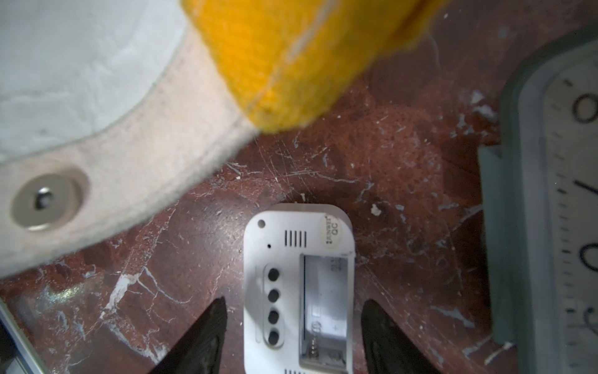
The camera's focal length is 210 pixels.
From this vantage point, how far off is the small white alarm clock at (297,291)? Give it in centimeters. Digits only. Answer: 10.1
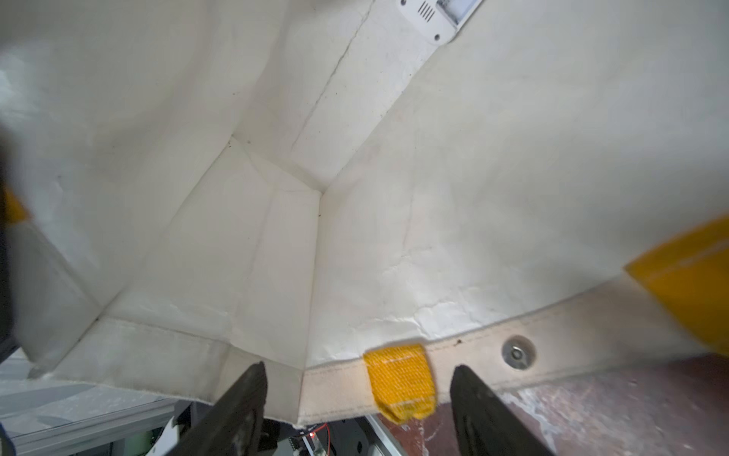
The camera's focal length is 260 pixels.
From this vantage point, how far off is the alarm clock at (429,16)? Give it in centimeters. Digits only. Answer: 19.7
